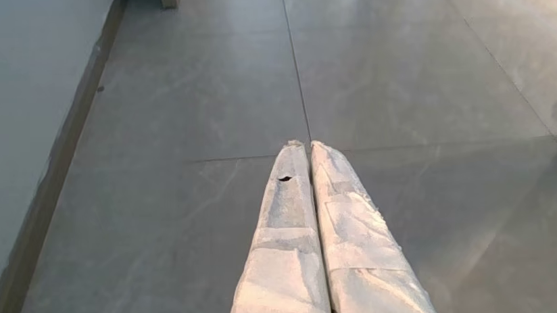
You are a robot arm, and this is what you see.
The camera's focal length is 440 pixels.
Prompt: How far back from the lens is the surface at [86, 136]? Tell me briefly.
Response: The range from the camera to the surface at [86, 136] is 1.13 metres.

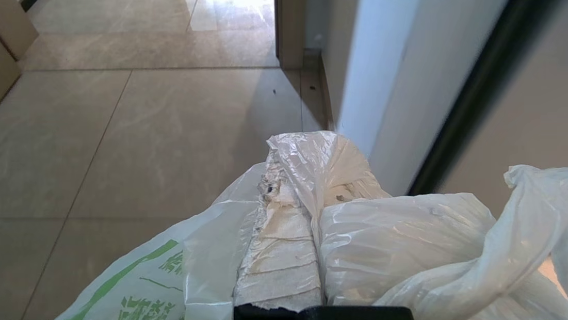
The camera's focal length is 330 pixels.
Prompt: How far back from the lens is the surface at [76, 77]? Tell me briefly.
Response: The range from the camera to the surface at [76, 77] is 1.18 metres.

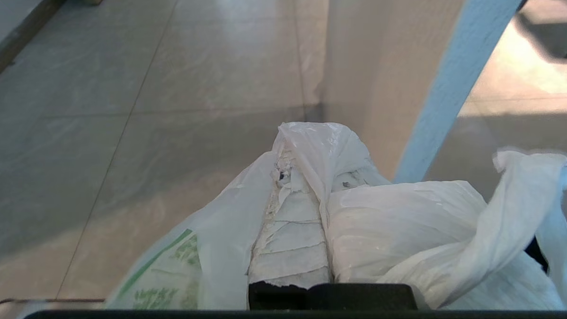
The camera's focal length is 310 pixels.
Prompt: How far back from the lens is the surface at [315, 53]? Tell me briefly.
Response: The range from the camera to the surface at [315, 53] is 1.24 metres.

